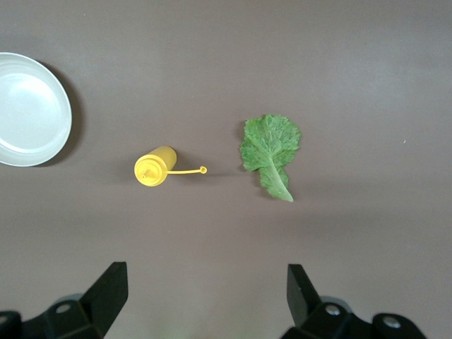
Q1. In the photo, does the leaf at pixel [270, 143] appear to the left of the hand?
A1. no

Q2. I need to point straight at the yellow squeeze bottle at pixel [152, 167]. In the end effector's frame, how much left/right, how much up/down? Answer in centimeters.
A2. left by 9.3 cm / up by 3.8 cm

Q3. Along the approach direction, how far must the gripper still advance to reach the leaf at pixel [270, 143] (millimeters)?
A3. approximately 365 mm

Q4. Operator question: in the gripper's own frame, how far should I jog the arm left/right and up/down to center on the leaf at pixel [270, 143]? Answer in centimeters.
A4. right by 9.5 cm / up by 7.1 cm

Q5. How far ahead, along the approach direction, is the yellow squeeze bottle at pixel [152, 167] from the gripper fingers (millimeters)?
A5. approximately 230 mm

